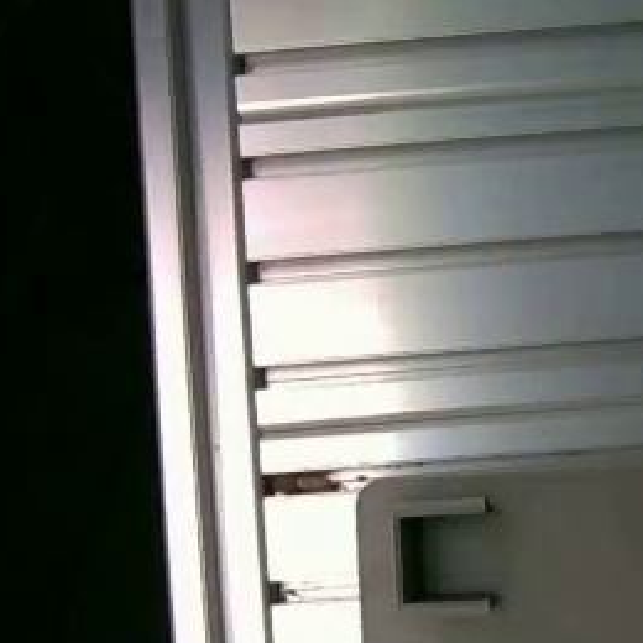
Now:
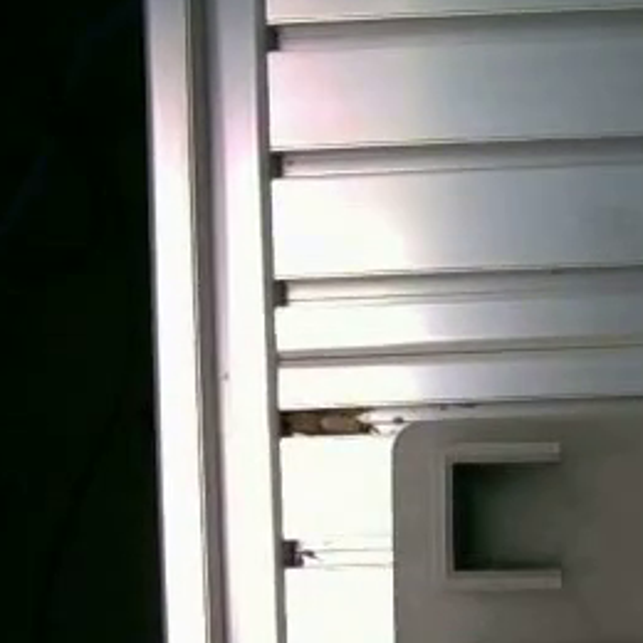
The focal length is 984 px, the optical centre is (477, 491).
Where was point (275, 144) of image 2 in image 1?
[251, 255]
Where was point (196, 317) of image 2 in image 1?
[192, 400]
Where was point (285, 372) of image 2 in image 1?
[266, 442]
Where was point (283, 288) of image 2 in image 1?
[262, 373]
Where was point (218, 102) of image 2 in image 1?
[204, 222]
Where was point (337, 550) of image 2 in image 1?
[315, 587]
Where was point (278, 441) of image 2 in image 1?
[262, 500]
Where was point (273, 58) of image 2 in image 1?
[247, 184]
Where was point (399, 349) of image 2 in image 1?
[362, 420]
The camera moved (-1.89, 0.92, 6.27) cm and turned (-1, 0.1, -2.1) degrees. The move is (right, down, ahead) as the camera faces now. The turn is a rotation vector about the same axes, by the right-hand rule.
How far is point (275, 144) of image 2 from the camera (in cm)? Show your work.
In image 1: (251, 255)
Lens distortion: small
Corrected for the turn = (251, 255) rotated by (1, -0.1, 2.1) degrees = (257, 228)
Shift in y = 228 - 144 = 84 px
Pixels from centre = 228 - 491 = -263 px
Depth = (focal length * move down - pixels from centre * move ahead) / shift = (984 * 0.92 - (-263) * 6.27) / 84 = (905.28 - (-1649.01)) / 84 = 2554.29 / 84 = 30.4 cm
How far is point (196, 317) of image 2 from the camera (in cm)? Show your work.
In image 1: (192, 400)
Lens distortion: small
Corrected for the turn = (192, 400) rotated by (1, -0.1, 2.1) degrees = (193, 372)
Shift in y = 372 - 317 = 55 px
Pixels from centre = 372 - 491 = -119 px
Depth = (focal length * move down - pixels from centre * move ahead) / shift = (984 * 0.92 - (-119) * 6.27) / 55 = (905.28 - (-746.13)) / 55 = 1651.41 / 55 = 30.0 cm
